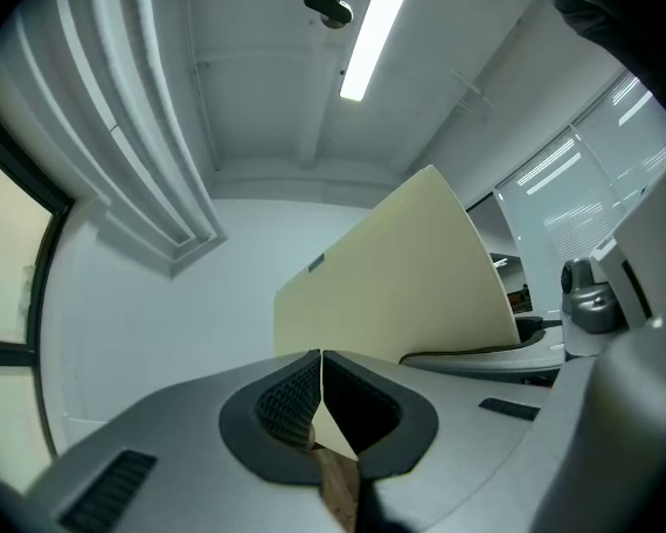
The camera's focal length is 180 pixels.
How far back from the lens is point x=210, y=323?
About 1294 mm.
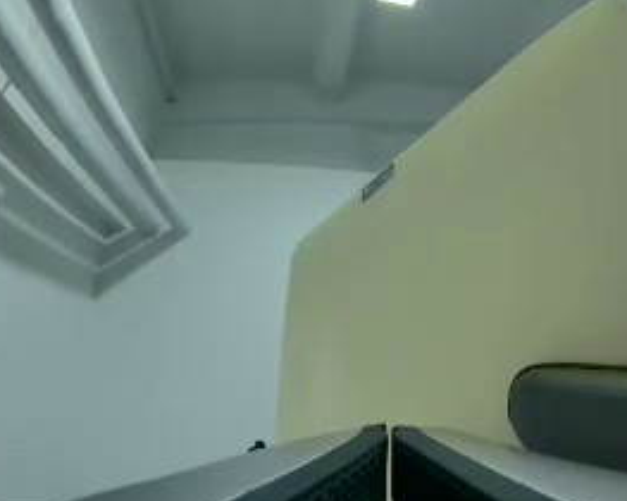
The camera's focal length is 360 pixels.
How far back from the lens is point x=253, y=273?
About 2173 mm.
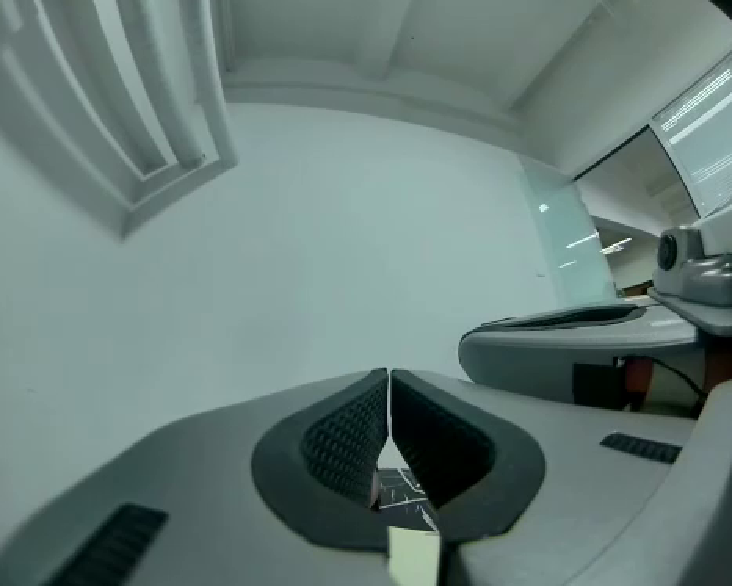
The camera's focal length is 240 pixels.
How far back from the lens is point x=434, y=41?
About 1343 mm.
